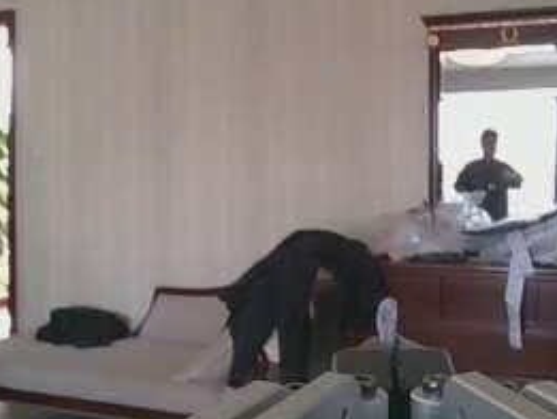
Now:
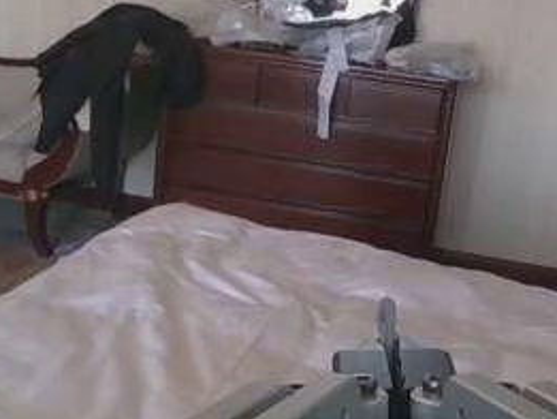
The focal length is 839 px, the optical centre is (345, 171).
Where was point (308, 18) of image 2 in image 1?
[485, 220]
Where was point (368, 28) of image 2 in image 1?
[549, 228]
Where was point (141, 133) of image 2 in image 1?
[330, 357]
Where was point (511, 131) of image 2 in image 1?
out of view
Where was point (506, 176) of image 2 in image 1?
out of view
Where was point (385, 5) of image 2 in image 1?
out of view
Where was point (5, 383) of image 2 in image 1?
out of view
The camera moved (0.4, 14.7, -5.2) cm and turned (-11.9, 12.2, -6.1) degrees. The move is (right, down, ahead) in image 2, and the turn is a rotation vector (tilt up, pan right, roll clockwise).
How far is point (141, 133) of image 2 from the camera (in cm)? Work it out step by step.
Same point in image 1: (330, 357)
Lens distortion: small
Corrected for the turn = (330, 357) rotated by (11.9, -12.2, 6.1) degrees = (139, 170)
Parallax in y = 170 − 133 = 37 px
Pixels from centre = 170 − 171 = -1 px
Depth = (focal length × move down − pixels from centre × move ahead) / parallax = (839 × 14.7 − (-1) × (-5.2)) / 37 = (12333.3 − 5.2) / 37 = 12328.1 / 37 = 333.2 cm
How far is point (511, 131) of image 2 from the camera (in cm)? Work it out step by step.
Same point in image 1: out of view, so can't triangulate
Depth by eye ≈ 363.5 cm
